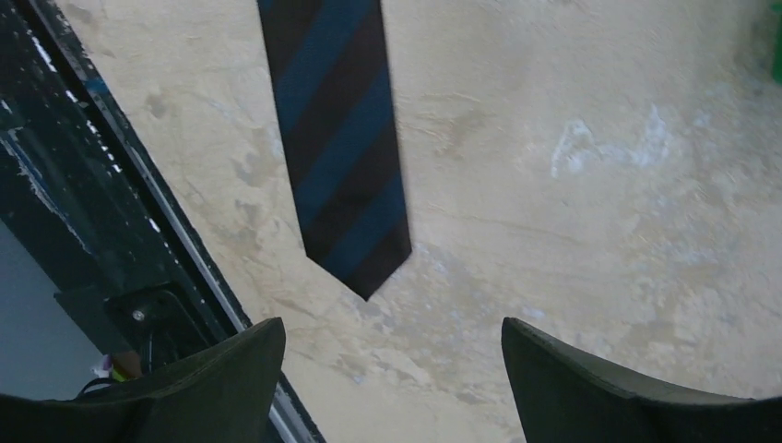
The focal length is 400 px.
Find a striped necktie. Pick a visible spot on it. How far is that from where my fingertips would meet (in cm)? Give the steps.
Where the fingertips would meet: pixel (391, 325), depth ≈ 14.6 cm
Striped necktie: pixel (324, 37), depth ≈ 20.4 cm
Ahead = object depth − fingertip depth = 20.4 − 14.6 = 5.8 cm
Right of the fingertips ≈ -3.6 cm
Down from the fingertips ≈ -13.3 cm
Straight-line distance = √(ahead² + right² + down²) = √(5.8² + (-3.6)² + (-13.3)²) = 14.9 cm
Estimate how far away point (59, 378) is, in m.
0.367
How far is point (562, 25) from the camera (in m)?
0.188
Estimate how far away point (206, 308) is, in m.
0.306
